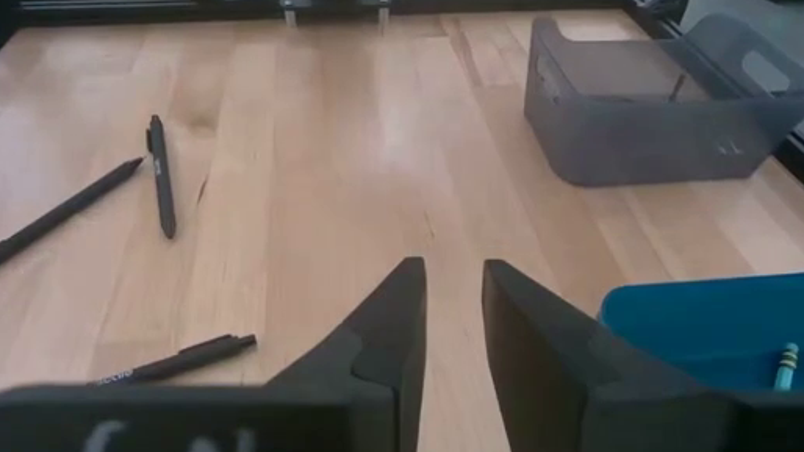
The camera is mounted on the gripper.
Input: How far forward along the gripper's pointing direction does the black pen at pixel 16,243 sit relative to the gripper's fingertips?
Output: 206 millimetres
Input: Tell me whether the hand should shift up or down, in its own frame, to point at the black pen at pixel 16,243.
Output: Down
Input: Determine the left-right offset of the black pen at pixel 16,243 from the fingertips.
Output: Left by 274 millimetres
